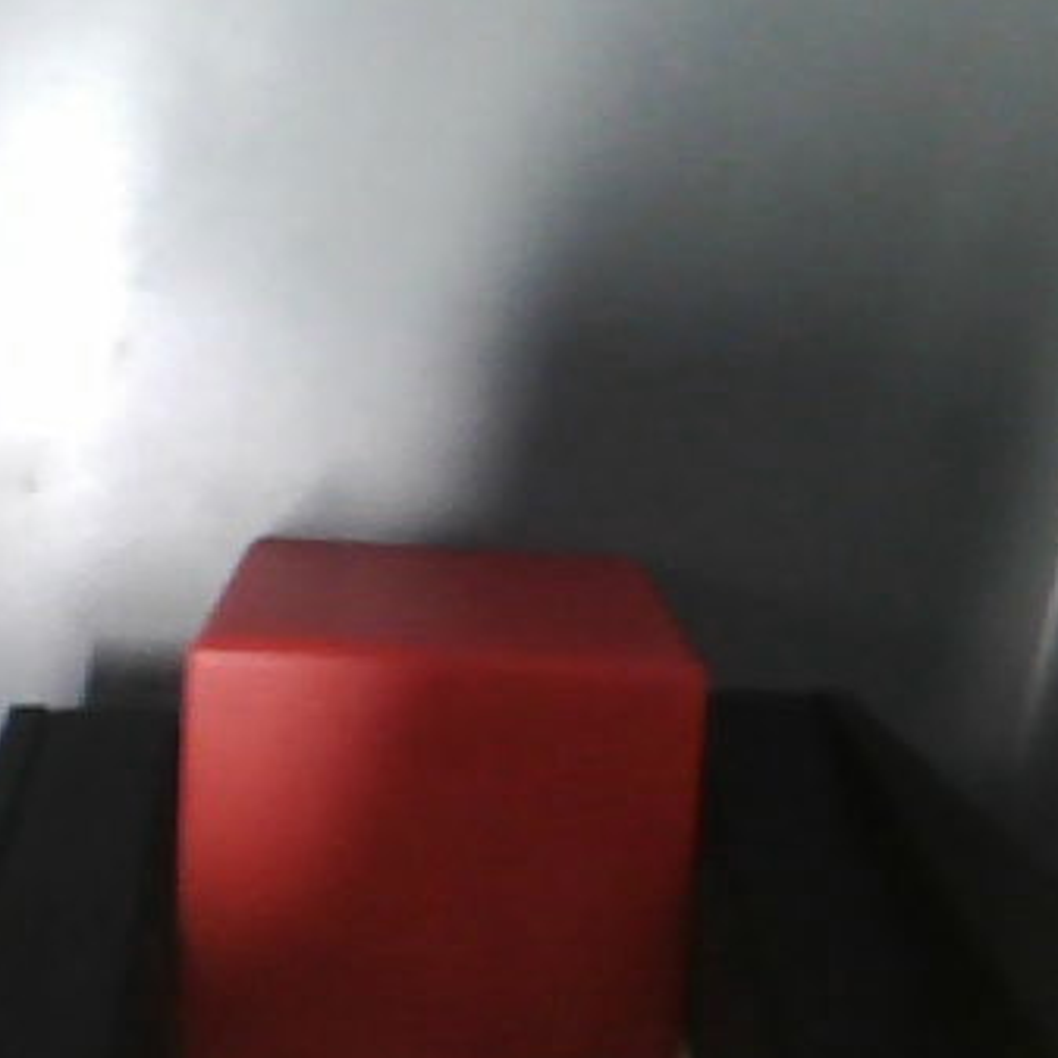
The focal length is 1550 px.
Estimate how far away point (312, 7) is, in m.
0.138
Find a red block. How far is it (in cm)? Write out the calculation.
Location: (444, 742)
Edge pixels: (181, 837), (689, 862)
Size in the image = √((689 - 181)² + (862 - 837)²) = 509 px
True size ≈ 3.4 cm
Depth = focal length × true size / size in the image = 1550 × 3.4 / 509 = 10.4 cm
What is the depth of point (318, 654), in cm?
10.4
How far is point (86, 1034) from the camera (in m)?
0.085
